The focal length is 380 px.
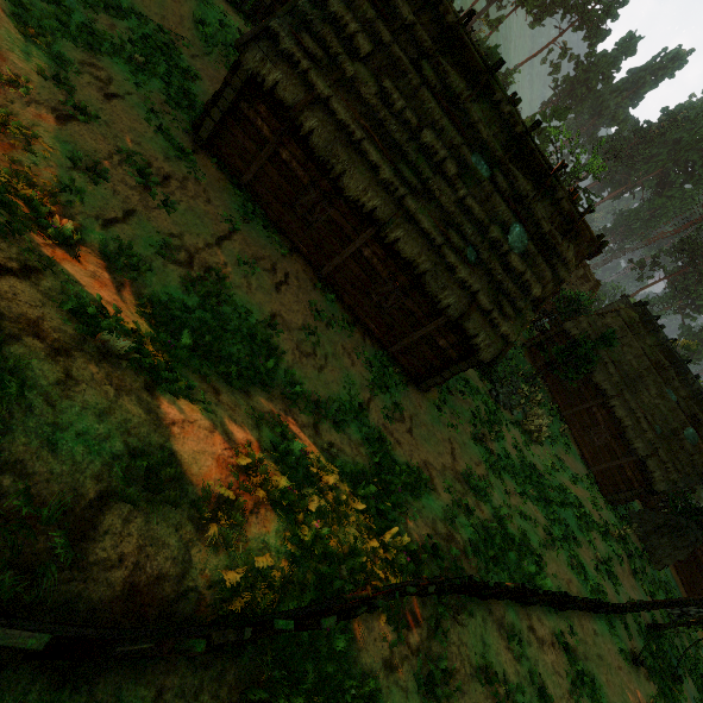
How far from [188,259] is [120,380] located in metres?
5.69

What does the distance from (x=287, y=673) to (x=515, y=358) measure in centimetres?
2726

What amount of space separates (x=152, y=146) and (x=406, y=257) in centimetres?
807

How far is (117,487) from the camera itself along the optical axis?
3.82m

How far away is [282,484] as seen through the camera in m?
5.90

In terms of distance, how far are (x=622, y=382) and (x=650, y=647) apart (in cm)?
1591

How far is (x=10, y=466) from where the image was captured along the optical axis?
10.4 feet

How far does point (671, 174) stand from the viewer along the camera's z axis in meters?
69.5

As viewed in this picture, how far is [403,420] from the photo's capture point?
44.3ft

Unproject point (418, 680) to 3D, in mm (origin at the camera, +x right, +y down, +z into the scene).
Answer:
(1087, 5397, 6168)

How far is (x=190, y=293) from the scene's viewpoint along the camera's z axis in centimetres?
914

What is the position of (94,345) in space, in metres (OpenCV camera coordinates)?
(-3.33, -0.07, 4.88)

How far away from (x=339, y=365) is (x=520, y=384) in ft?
62.6

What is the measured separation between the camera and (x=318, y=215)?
1307cm

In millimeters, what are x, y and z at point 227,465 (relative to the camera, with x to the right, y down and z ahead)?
(-1770, 1635, 5389)

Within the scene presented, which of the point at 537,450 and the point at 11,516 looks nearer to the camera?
the point at 11,516

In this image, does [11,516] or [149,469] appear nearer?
[11,516]

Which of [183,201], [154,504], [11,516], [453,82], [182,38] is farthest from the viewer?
[182,38]

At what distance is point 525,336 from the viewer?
103ft

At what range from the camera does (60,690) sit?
9.52ft

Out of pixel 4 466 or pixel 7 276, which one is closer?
pixel 4 466

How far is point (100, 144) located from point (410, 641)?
1272 centimetres

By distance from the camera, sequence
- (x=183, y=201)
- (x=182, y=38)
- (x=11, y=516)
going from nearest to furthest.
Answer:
(x=11, y=516) → (x=183, y=201) → (x=182, y=38)
